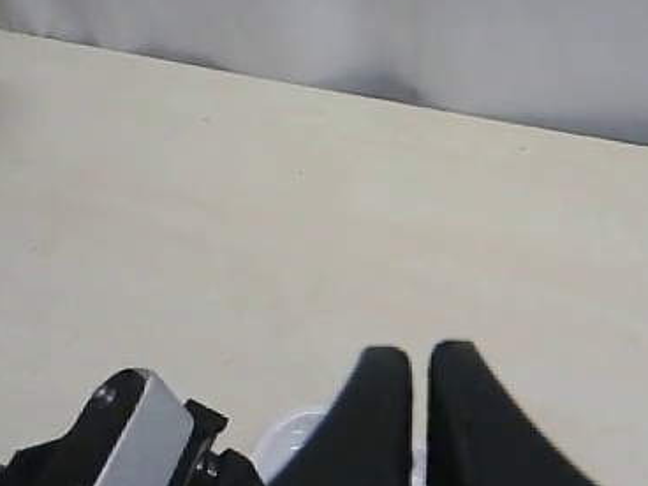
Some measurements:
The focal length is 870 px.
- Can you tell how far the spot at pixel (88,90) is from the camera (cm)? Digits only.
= 71.6
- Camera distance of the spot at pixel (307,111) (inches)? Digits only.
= 26.8
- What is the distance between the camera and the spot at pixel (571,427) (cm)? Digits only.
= 48.3
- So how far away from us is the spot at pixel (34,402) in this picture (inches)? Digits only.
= 20.5
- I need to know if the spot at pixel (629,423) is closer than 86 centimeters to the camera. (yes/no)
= Yes
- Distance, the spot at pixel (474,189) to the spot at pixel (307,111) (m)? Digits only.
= 0.153
